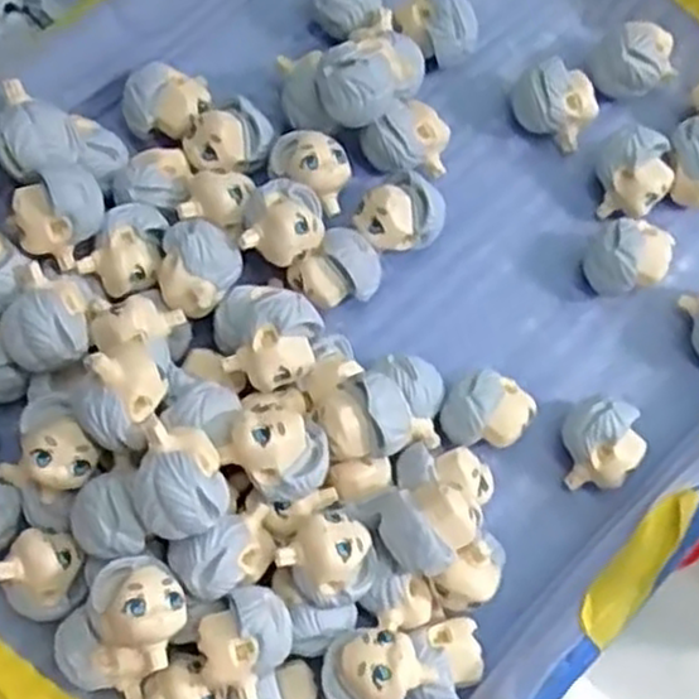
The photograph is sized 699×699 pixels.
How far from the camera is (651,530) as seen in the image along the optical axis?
0.251m

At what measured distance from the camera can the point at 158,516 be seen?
223mm

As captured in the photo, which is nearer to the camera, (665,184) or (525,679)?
(525,679)

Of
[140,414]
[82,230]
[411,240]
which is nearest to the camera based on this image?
[140,414]

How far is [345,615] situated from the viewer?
0.814ft

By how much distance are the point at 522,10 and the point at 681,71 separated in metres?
0.060

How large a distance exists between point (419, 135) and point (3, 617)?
0.192 meters

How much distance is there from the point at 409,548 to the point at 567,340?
0.325 feet

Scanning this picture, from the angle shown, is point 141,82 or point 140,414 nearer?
point 140,414

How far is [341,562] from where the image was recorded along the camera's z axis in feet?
0.759

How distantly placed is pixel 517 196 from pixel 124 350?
0.481ft

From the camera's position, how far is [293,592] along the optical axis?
0.821 feet

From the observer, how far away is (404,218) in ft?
0.929

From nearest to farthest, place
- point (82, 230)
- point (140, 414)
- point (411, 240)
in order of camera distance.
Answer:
1. point (140, 414)
2. point (82, 230)
3. point (411, 240)

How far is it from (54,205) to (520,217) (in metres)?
0.149

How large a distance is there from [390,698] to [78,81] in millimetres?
208

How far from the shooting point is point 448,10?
30.6cm

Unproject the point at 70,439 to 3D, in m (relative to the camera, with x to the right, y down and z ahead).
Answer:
(-0.074, 0.024, 0.238)

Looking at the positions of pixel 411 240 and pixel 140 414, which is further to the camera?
pixel 411 240

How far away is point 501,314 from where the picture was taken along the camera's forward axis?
0.294 metres

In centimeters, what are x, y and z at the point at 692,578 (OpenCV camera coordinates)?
(10.6, 7.1, 27.6)

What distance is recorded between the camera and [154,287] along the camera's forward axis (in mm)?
273

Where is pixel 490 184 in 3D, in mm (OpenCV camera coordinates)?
(47, -55, 308)
